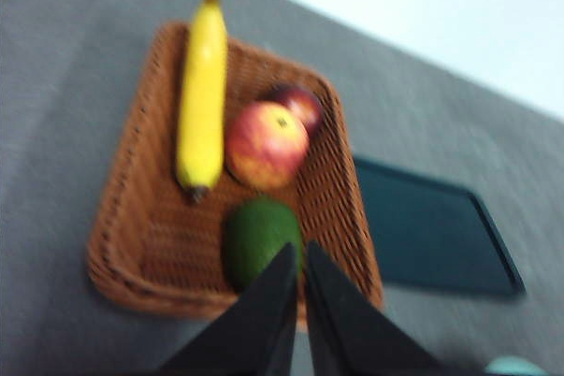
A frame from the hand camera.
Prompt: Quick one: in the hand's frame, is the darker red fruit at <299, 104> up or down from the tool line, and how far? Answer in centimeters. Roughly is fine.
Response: The TCP, moving up or down in the tool frame to center on the darker red fruit at <299, 104>, needs to go 3 cm down.

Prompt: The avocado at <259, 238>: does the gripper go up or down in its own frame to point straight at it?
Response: To aim directly at the avocado at <259, 238>, the end effector must shift, in its own frame, down.

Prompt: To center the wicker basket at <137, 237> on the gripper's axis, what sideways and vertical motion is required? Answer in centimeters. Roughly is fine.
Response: To center the wicker basket at <137, 237> on the tool axis, the gripper moves 11 cm left and 8 cm down.

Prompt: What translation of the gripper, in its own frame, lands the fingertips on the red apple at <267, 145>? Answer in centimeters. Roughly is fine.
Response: The TCP reaches the red apple at <267, 145> after a tool-frame translation of 3 cm left, 5 cm down and 22 cm forward.

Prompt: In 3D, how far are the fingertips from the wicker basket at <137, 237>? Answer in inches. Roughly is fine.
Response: The fingertips are 8 in from the wicker basket at <137, 237>.

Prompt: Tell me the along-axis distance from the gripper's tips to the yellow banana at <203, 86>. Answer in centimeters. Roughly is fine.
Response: Something like 26 cm.

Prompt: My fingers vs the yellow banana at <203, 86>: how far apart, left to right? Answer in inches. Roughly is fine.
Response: About 3 in left.

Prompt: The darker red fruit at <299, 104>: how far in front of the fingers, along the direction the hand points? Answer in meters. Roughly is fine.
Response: I'd say 0.28 m.

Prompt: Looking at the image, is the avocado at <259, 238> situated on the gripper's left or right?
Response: Left!

